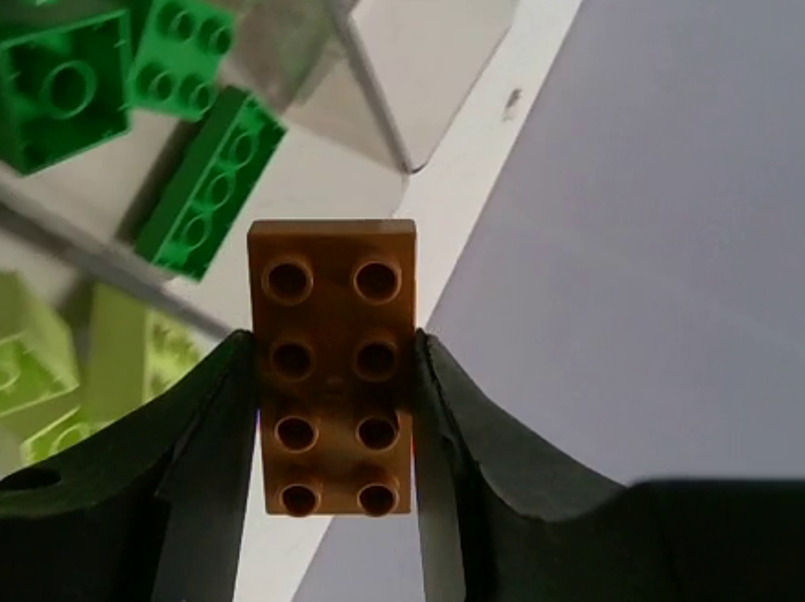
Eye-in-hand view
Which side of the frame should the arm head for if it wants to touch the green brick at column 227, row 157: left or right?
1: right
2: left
2

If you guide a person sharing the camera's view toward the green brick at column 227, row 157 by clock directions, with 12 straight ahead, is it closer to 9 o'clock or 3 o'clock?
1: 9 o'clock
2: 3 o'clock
1

